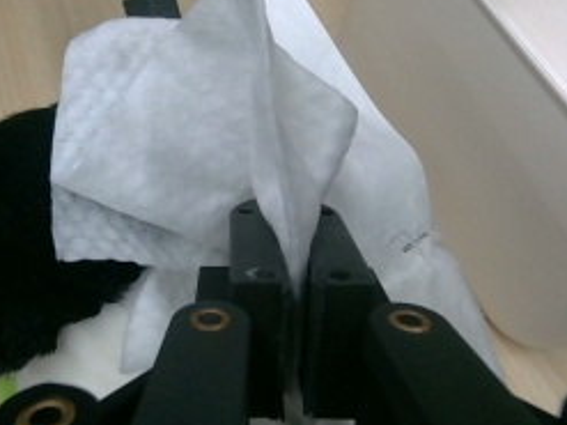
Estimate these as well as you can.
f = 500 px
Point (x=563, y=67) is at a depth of 40 cm.
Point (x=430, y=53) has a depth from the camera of 26 cm.
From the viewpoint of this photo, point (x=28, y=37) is 35 cm away.
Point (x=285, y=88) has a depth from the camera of 10 cm.
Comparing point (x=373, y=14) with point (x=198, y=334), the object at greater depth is point (x=373, y=14).
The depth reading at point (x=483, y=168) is 26 cm.
